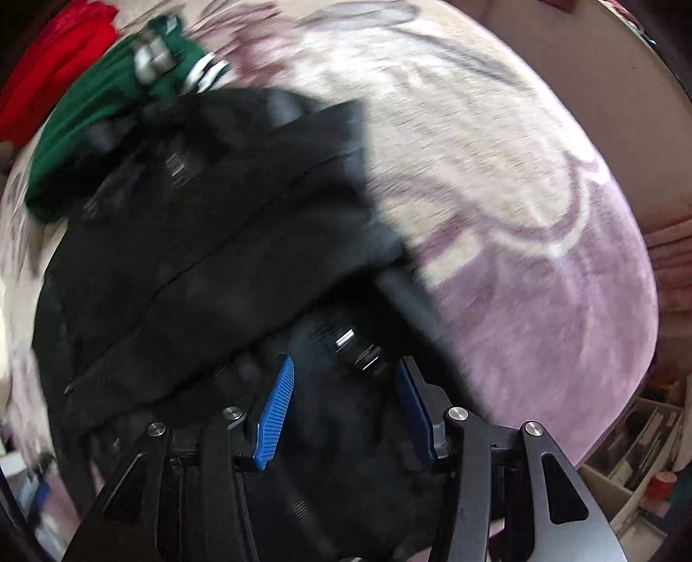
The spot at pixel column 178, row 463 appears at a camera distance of 2.0 inches.
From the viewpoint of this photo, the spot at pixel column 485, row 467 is 1.8 inches away.
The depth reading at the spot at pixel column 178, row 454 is 2.1 inches.
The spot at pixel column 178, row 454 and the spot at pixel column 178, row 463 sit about 0.1 inches from each other.
